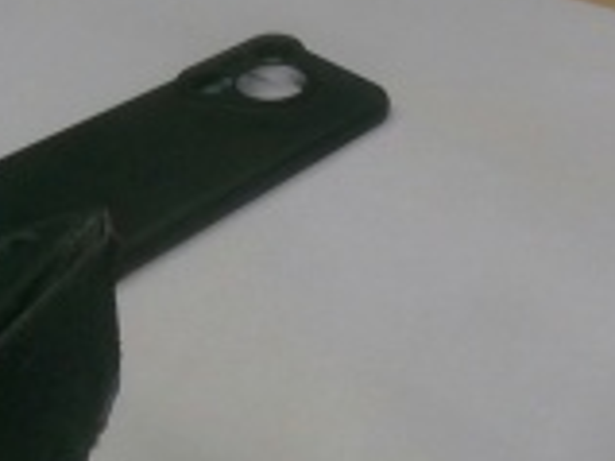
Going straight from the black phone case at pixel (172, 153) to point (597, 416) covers 17.5 centimeters.
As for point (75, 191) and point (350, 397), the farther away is point (75, 191).
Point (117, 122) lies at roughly 33.2 centimeters from the camera.
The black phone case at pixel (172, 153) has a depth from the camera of 31.6 centimeters.
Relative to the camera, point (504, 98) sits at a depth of 35.7 centimeters.
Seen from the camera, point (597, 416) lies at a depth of 23.1 centimeters.
